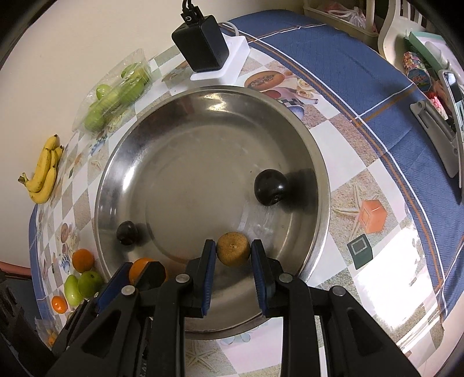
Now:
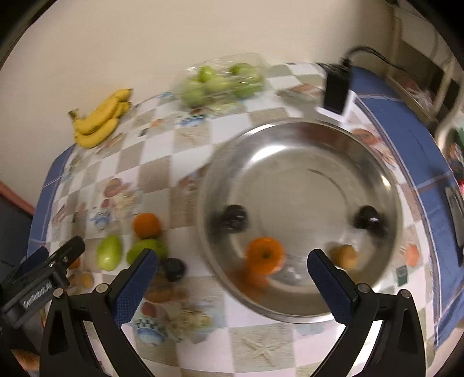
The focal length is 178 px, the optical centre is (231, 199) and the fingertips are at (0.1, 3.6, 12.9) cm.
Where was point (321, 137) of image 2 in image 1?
[193, 107]
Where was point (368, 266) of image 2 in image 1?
[288, 251]
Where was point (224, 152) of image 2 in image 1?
[105, 173]
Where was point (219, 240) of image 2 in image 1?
[122, 261]
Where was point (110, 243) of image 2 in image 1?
[70, 282]
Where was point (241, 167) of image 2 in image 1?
[125, 180]
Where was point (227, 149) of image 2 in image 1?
[107, 169]
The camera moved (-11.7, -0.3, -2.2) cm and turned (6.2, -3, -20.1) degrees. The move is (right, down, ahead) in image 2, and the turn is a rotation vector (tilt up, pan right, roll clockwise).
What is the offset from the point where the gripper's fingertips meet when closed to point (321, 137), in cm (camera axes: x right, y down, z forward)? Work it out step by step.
Match in image 1: (193, 107)
Lens distortion: too large to triangulate
Depth ~ 20.4 cm
Right of the camera ~ 11.9 cm
Down from the camera ~ -8.3 cm
From the fingertips = (right, down, depth) - fingertips = (11.9, -8.3, 20.4) - (0.1, 3.6, 12.9) = (11.8, -11.9, 7.5) cm
Is that point where the fingertips would close? no
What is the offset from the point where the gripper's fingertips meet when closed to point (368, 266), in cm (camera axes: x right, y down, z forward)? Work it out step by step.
Match in image 1: (288, 251)
Lens distortion: too large to triangulate
Depth ~ 13.8 cm
Right of the camera ~ 14.6 cm
Down from the camera ~ 7.2 cm
From the fingertips = (right, down, depth) - fingertips = (14.6, 7.2, 13.8) - (0.1, 3.6, 12.9) = (14.5, 3.6, 0.9) cm
Is that point where the fingertips would close? no
